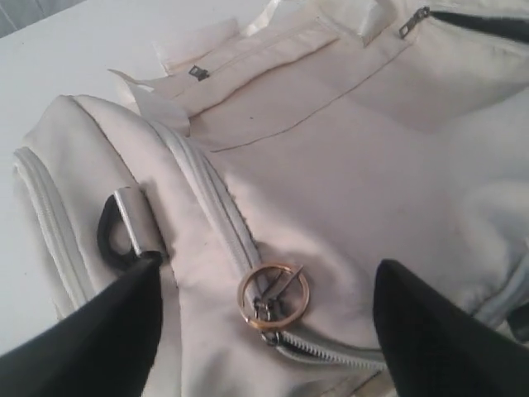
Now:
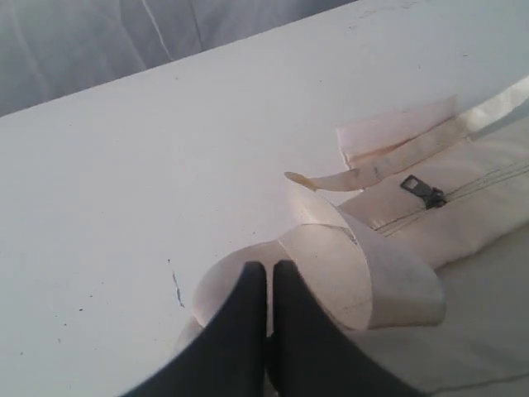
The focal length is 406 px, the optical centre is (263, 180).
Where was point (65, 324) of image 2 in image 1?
out of view
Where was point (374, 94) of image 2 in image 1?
[169, 34]
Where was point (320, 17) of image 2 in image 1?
out of view
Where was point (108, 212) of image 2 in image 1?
out of view
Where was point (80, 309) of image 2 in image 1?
out of view
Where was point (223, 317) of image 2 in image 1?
on the gripper
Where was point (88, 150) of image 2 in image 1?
out of view
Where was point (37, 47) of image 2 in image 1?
out of view
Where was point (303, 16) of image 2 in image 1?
out of view
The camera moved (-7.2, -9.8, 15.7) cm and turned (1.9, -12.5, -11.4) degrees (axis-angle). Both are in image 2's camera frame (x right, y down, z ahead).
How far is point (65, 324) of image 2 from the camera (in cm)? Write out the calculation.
Same point in image 1: out of view, so can't triangulate
Estimated depth ≈ 30.9 cm
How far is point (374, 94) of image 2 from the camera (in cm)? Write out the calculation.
Same point in image 1: (169, 34)
Lens distortion: small
Corrected for the turn = (169, 34) rotated by (-1.9, 12.5, 11.4) degrees = (287, 45)
Shift in x = 287 - 374 = -87 px
Pixels from centre = 287 - 263 = 24 px
Depth = (focal length · move right - pixels from centre · move ahead) / shift = (406 · (-7.2) - 24 · 15.7) / (-87) = (-2923.2 - 376.8) / (-87) = -3300 / (-87) = 37.9 cm
